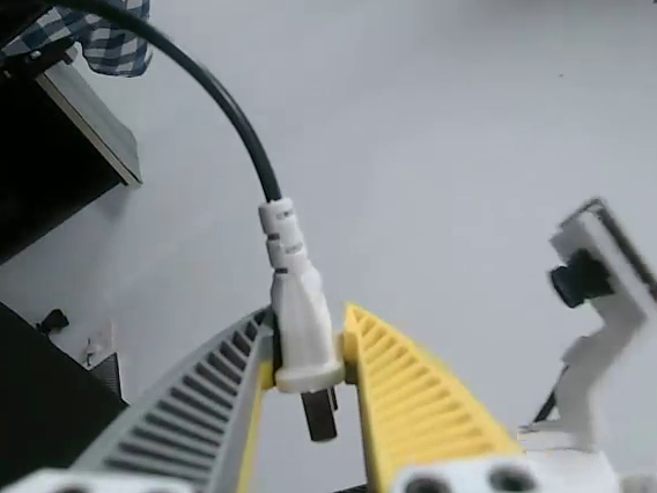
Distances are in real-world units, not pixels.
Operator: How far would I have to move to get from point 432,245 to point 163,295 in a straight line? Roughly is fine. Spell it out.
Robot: Two feet
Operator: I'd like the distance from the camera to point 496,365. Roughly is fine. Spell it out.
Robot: Three feet
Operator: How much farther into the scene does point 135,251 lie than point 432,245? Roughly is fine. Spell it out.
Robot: One foot
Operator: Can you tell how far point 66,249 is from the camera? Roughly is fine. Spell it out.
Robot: Five feet
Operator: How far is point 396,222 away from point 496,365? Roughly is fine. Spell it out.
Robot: One foot
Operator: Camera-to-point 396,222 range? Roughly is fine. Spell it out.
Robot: Four feet
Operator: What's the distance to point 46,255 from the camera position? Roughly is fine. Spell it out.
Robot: Five feet
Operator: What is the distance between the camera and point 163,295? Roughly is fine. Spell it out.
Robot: Four feet
